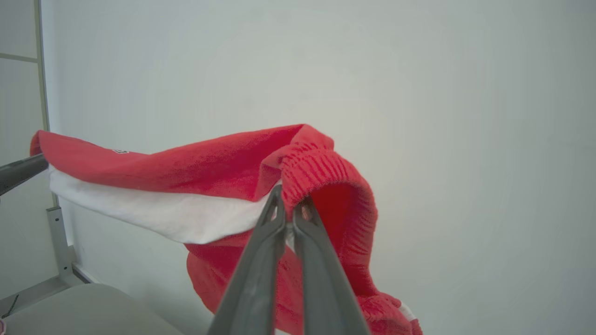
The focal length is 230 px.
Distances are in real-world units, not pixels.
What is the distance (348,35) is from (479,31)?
163 mm

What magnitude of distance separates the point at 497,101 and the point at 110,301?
84.5 cm

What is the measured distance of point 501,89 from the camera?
0.881 ft

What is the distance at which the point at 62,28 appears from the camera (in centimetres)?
68.3

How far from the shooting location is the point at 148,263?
66.1 centimetres

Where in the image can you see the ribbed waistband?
[321, 167]

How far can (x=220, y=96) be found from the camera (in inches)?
17.92

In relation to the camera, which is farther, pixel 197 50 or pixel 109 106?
pixel 109 106

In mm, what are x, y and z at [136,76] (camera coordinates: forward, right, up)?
(554, -394, 223)

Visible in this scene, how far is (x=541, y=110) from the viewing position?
0.258 meters

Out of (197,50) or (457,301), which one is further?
(197,50)

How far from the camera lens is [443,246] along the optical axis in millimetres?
331

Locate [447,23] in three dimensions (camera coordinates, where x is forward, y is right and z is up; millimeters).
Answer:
(280, 192, 180)

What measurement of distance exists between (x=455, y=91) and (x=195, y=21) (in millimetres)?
480

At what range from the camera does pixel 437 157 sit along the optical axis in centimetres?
31.6

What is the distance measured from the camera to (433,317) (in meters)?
0.348

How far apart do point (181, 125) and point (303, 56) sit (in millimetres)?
315

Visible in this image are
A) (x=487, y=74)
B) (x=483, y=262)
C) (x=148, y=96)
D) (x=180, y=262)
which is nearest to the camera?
(x=487, y=74)
